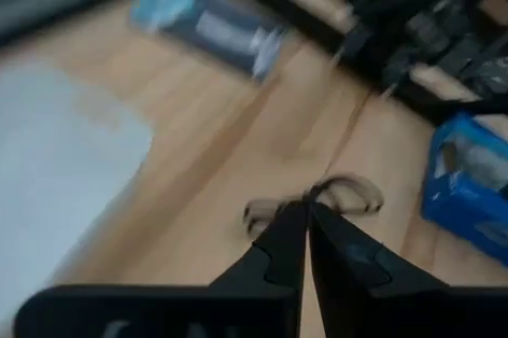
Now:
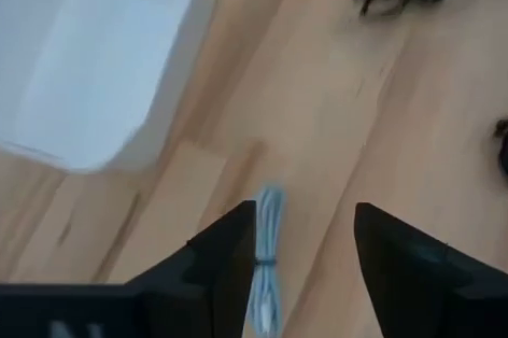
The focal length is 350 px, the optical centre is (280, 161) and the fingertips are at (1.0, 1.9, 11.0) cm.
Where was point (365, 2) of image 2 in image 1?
[250, 222]
